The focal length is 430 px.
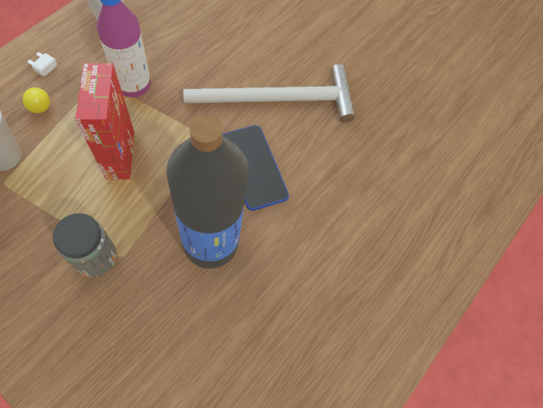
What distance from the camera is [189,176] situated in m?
0.421

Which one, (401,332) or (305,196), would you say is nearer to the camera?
(401,332)

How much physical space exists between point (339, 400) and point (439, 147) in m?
0.459

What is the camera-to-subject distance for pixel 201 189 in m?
0.426

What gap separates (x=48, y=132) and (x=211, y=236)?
1.304 feet

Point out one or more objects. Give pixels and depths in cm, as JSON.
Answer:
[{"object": "hammer", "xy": [283, 94], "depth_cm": 77.2}, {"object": "charger", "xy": [43, 64], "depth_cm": 74.5}, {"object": "phone", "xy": [261, 168], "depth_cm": 72.3}, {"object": "bottle", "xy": [208, 193], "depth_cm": 43.0}]

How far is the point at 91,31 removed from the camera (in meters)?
0.812

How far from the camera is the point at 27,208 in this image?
0.655 meters

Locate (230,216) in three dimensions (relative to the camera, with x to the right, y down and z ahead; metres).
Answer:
(-0.047, 0.014, 0.487)

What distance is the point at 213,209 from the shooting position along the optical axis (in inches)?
17.60

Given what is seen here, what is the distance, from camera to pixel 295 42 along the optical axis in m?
0.855

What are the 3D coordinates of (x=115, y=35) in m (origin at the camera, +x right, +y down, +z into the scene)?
(-0.233, -0.253, 0.631)

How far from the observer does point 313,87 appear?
78.5 centimetres

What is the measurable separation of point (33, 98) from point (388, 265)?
63.7 centimetres

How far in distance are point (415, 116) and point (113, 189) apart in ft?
1.804

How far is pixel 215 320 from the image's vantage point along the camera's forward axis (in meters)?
0.622
